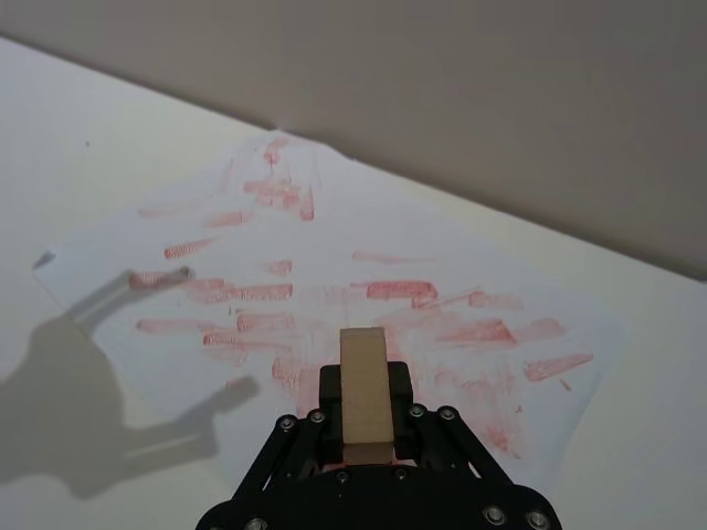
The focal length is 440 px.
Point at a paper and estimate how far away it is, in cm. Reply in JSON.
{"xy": [303, 243], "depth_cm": 28.5}
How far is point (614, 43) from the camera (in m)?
0.24
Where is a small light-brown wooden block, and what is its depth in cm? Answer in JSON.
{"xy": [367, 414], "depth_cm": 14.5}
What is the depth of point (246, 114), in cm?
39.4
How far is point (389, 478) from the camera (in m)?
0.11
